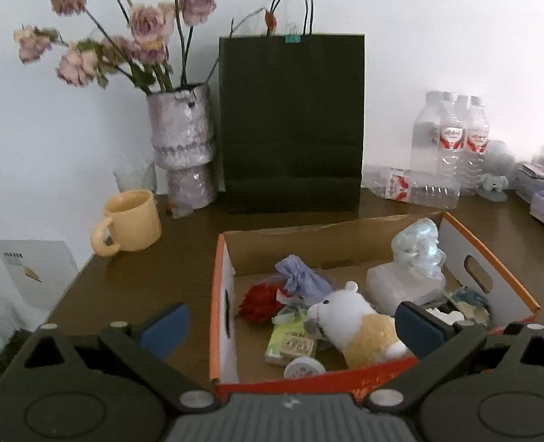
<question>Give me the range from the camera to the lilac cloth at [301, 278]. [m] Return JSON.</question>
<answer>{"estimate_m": 0.398}</answer>
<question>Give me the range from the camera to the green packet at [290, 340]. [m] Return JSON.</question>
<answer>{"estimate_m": 0.310}</answer>
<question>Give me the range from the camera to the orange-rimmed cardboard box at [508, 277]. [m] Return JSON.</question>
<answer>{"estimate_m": 0.298}</answer>
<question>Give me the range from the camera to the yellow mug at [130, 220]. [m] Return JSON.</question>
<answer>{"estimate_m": 0.505}</answer>
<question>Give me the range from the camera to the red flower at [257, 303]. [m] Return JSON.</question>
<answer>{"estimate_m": 0.358}</answer>
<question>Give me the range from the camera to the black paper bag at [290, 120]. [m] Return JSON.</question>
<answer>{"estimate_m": 0.548}</answer>
